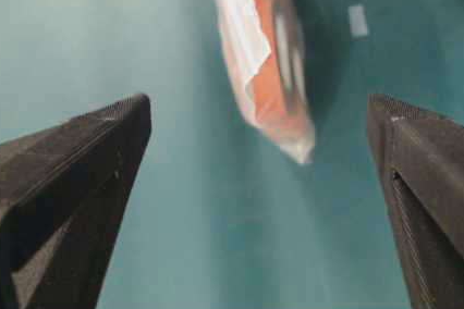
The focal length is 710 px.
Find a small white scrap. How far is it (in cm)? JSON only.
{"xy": [357, 19], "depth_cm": 40.7}
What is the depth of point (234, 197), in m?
0.392
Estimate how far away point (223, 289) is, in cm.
38.1
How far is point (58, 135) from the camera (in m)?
0.123
